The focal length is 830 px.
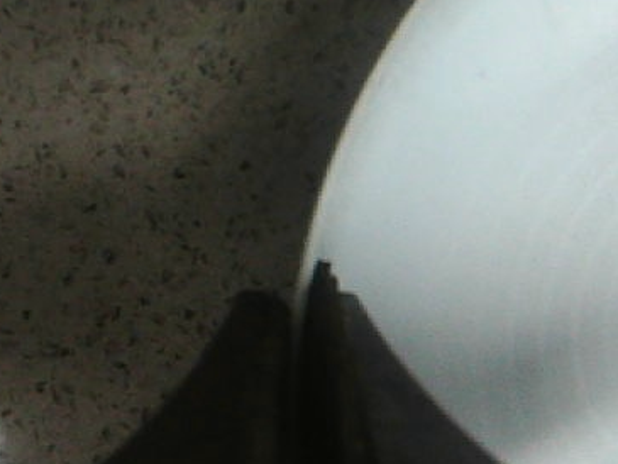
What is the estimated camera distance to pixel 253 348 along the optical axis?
10.3cm

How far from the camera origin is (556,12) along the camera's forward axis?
0.156 meters

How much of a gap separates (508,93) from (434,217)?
0.028m

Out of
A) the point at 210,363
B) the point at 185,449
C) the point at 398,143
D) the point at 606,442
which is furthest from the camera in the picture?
the point at 606,442

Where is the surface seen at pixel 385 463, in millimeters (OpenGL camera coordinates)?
(7, -21, -78)

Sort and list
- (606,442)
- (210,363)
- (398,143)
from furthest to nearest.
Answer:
(606,442) > (398,143) > (210,363)

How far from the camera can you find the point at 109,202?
162 mm

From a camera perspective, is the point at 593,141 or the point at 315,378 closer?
the point at 315,378

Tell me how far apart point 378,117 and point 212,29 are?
0.137ft

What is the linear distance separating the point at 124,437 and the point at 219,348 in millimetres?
74

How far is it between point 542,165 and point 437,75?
1.14 inches

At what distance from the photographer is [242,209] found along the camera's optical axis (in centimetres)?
16.8

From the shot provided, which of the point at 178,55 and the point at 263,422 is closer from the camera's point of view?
the point at 263,422

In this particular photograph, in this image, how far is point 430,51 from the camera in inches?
5.87

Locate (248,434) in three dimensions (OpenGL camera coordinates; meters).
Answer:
(-0.006, -0.019, -0.082)

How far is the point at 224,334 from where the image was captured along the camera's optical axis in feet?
0.352

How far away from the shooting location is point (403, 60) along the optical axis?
148mm

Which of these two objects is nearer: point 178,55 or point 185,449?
point 185,449

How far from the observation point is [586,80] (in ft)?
0.528

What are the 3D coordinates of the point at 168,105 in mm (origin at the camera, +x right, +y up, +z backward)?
(-28, 25, -164)

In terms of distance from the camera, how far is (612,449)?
177mm

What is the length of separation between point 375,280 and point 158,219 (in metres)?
0.045

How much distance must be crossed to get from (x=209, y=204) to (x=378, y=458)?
3.74 inches
